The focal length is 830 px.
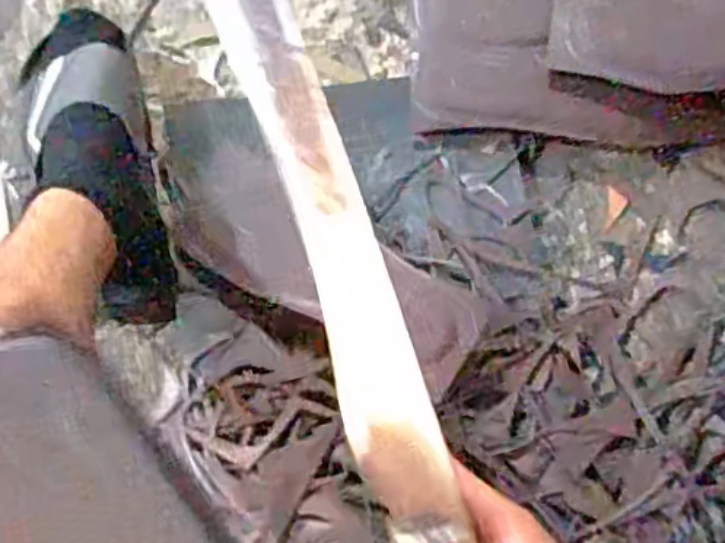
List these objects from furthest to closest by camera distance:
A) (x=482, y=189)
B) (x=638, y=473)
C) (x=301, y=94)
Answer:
(x=482, y=189) → (x=638, y=473) → (x=301, y=94)

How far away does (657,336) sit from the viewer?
64.4 cm

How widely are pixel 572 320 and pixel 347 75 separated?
28.6 cm

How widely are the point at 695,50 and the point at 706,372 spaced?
0.290 meters

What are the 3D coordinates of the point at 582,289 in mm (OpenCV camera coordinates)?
(175, 14, 663)

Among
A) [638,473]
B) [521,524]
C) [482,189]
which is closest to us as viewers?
[521,524]

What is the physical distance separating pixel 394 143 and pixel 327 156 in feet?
1.596

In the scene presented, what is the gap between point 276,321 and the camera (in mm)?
622

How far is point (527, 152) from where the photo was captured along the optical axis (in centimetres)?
69.2

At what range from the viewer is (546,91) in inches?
27.59

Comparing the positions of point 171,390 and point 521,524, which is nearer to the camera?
point 521,524

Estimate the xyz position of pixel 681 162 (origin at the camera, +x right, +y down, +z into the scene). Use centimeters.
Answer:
(26.4, -9.1, 69.0)

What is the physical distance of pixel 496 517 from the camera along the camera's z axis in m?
0.237

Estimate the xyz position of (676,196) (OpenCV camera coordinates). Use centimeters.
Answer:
(25.7, -6.2, 68.5)

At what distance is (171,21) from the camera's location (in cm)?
74.2

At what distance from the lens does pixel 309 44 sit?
29.04 inches

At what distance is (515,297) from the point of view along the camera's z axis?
0.653 meters

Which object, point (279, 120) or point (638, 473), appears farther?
point (638, 473)

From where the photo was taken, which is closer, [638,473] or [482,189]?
[638,473]

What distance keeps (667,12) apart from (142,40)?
470 millimetres

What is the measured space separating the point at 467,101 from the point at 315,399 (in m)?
0.284

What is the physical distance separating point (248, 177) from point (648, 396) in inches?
13.93

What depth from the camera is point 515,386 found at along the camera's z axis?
2.035ft
